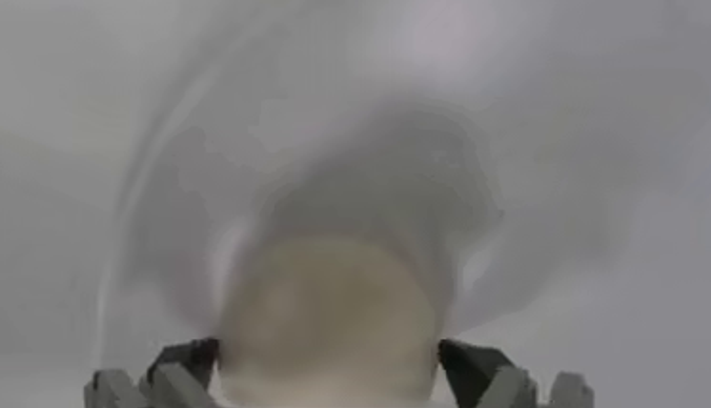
estimated depth of the plate at (599, 138): 25 centimeters
line length the spot at pixel (521, 84) to the plate at (599, 138): 4 centimeters
the spot at pixel (532, 277) depth from viewpoint: 25 centimeters
